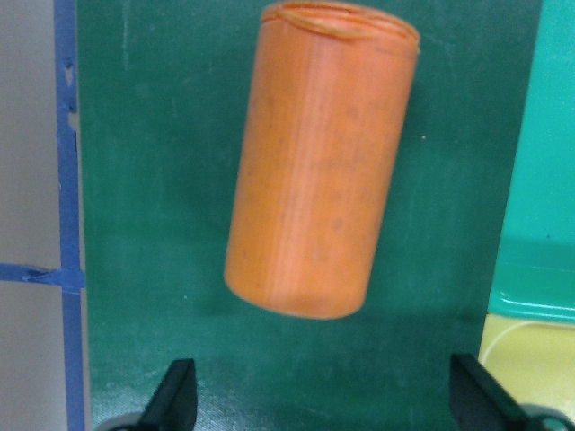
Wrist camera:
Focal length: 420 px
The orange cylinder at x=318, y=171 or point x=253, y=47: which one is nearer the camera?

the orange cylinder at x=318, y=171

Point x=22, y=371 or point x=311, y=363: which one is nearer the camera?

point x=311, y=363

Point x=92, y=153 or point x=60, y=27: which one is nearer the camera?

point x=92, y=153

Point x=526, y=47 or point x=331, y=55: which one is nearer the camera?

point x=331, y=55

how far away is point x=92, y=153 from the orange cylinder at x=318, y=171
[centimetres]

8.0cm

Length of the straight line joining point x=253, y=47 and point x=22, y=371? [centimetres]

22.6cm

